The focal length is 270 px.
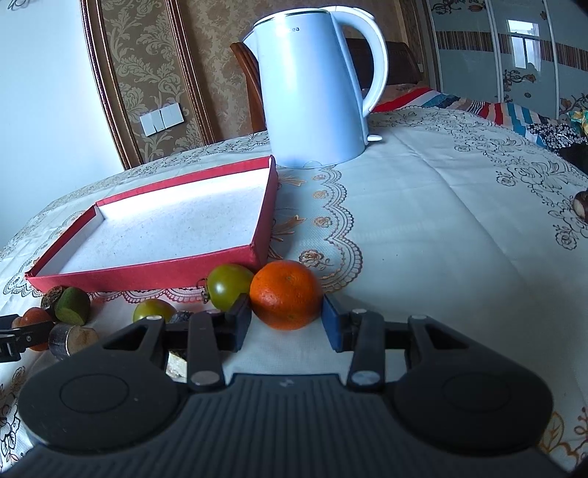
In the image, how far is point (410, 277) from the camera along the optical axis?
17.2cm

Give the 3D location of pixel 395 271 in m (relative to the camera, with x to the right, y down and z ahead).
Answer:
(0.077, 0.027, 0.181)

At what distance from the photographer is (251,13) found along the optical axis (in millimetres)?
1057

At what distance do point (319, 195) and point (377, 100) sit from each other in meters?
0.191

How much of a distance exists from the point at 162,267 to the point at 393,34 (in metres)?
2.593

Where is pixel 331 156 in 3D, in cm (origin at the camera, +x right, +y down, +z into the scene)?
(6.4, -10.7, 37.1)

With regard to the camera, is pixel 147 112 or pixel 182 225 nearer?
pixel 182 225

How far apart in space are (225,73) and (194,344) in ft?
4.320

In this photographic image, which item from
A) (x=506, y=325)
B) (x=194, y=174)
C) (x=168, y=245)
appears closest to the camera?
(x=506, y=325)

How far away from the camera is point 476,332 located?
0.400ft

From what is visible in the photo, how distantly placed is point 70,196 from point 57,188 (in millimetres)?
312

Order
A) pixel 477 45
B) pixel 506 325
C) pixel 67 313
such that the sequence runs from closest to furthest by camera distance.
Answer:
pixel 506 325, pixel 67 313, pixel 477 45

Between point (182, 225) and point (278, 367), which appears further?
point (182, 225)

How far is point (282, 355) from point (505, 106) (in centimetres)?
217.1

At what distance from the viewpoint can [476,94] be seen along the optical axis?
233.9 cm

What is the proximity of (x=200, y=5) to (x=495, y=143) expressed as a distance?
1.284 metres

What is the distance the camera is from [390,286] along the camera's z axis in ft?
0.557

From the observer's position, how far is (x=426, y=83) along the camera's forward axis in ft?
7.325

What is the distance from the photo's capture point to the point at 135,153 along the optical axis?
0.927m

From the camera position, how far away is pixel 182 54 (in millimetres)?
906

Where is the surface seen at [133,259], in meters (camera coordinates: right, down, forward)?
(-0.166, 0.030, 0.266)

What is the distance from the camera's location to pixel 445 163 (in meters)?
0.305

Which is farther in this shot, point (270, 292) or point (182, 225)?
point (182, 225)
